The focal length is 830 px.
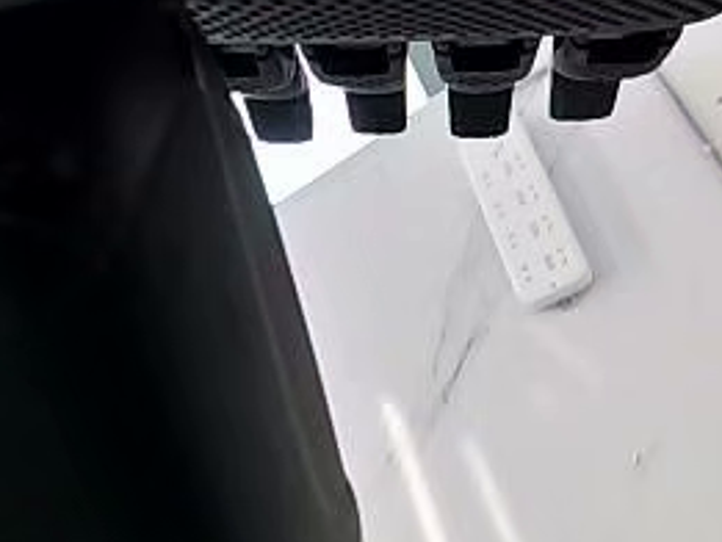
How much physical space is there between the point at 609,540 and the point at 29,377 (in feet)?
2.232

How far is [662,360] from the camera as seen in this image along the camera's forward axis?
2.267 feet

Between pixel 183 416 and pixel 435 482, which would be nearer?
pixel 183 416

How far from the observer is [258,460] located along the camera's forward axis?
0.207 ft

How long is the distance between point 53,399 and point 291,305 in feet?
0.099

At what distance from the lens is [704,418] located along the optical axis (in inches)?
25.80

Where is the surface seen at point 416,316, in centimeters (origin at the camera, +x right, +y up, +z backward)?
(5.6, -4.7, -84.1)

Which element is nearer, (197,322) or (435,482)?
(197,322)

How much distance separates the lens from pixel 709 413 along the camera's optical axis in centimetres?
65.5

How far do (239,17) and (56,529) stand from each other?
1.94 inches

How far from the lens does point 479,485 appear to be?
2.409 ft

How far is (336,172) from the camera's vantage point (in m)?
0.979

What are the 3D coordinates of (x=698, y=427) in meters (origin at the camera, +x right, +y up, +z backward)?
(0.270, -0.126, -0.654)

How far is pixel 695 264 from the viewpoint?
2.320 ft

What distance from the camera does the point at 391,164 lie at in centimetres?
93.7

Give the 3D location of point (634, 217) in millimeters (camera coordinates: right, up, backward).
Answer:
(251, 49, -755)

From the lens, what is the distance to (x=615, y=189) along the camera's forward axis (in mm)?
775

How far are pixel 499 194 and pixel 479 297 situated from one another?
0.103 m

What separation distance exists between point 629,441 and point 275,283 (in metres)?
0.665

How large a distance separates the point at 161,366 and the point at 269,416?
0.014 m
